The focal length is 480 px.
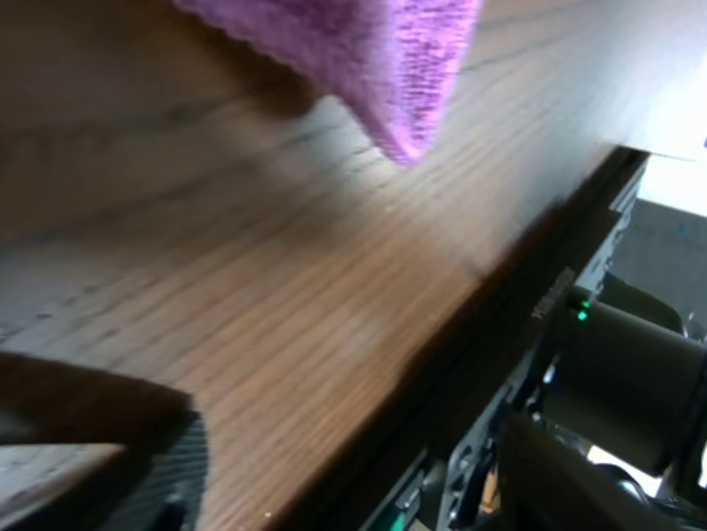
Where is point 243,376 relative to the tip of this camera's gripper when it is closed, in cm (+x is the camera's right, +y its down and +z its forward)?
(-2.2, -1.0, 0.8)

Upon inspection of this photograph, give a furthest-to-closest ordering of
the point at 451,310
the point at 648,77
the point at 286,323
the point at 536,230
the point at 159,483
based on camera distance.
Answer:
the point at 648,77
the point at 536,230
the point at 451,310
the point at 286,323
the point at 159,483

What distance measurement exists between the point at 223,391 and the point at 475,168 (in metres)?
0.10

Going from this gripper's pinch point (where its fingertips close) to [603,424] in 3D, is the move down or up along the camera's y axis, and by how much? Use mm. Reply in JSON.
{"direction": "down", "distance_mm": 36}

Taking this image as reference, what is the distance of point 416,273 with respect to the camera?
5.96 inches

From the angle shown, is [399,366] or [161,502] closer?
[161,502]

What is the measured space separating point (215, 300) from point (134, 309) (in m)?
0.02

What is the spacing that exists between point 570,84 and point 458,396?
0.450 ft

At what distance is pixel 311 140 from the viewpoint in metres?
0.09

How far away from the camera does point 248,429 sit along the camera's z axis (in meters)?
0.11

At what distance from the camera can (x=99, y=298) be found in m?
0.07

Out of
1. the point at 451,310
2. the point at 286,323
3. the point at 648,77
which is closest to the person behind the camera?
the point at 286,323

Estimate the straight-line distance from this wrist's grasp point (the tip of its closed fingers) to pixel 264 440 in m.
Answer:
0.03

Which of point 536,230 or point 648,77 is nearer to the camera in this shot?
point 536,230

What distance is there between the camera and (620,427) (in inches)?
8.06

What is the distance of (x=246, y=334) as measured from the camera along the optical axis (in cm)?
9.8

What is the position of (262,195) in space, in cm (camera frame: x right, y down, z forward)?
(-1.6, -1.3, 8.6)

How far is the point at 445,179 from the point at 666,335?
5.48 inches

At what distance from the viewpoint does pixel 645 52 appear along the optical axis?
11.57 inches

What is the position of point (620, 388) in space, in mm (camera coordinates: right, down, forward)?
(114, 52, 204)

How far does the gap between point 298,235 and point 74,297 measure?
0.145ft

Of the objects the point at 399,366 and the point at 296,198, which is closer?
the point at 296,198

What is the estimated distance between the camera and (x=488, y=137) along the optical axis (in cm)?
15.5

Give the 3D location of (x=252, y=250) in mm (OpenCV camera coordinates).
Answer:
(-19, -3, 90)

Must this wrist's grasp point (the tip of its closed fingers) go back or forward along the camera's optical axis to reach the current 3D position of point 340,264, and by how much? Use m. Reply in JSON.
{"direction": "forward", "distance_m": 0.021}

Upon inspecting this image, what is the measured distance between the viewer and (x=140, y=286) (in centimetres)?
7.3

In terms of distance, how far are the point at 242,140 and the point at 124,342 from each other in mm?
37
